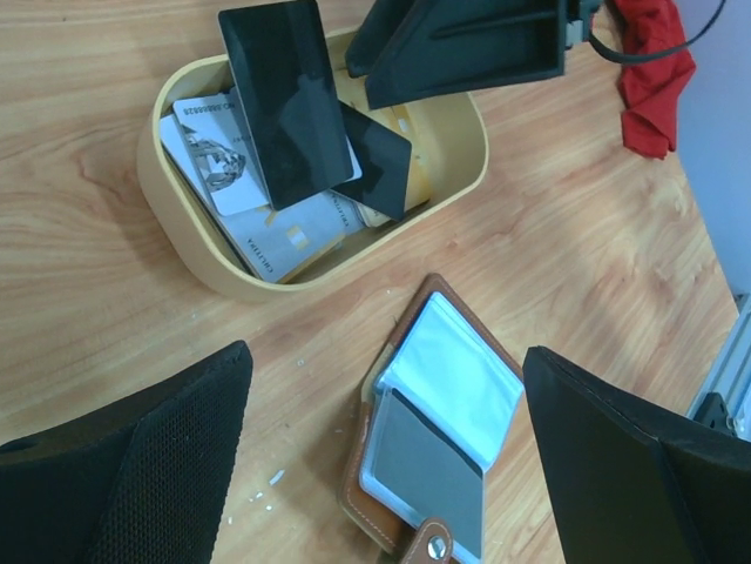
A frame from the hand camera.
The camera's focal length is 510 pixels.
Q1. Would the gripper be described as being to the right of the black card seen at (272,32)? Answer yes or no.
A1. Yes.

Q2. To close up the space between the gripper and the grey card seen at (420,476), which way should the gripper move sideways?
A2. Right.

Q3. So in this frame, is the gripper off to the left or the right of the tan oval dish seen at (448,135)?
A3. Left.

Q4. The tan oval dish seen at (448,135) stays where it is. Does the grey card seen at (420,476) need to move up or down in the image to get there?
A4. Up.

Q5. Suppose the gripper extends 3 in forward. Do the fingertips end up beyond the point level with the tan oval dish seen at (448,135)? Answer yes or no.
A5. No.

